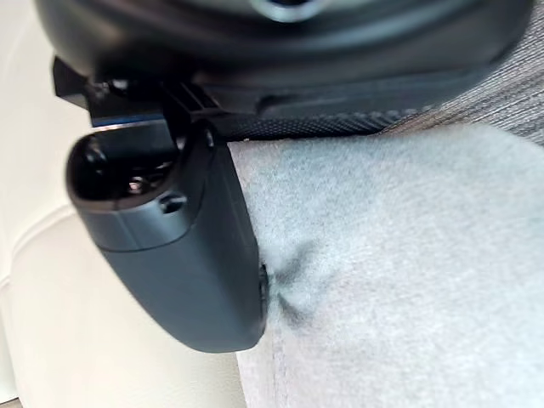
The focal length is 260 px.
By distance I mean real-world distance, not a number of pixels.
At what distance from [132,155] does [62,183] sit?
291 millimetres

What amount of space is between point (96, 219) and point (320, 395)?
0.088m

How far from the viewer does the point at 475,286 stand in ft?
0.274

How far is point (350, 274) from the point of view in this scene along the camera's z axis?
0.090 meters

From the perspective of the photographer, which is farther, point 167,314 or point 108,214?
point 167,314

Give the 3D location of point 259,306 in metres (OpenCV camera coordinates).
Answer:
(-0.006, 0.032, 0.083)

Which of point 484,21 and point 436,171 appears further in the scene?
point 436,171

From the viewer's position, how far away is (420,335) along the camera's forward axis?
8.5 centimetres

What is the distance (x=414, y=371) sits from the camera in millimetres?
84

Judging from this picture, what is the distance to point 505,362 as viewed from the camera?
76mm

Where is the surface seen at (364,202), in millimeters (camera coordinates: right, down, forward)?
(30, -1, 91)

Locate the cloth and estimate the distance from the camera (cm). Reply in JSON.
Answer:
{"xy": [408, 256], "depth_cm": 9.0}

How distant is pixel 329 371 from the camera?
0.288 feet

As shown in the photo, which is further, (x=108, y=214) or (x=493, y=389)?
(x=493, y=389)

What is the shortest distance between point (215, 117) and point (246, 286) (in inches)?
1.96

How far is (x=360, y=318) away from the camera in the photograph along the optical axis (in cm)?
8.8

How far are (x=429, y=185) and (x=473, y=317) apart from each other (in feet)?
0.146

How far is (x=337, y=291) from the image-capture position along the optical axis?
0.089m
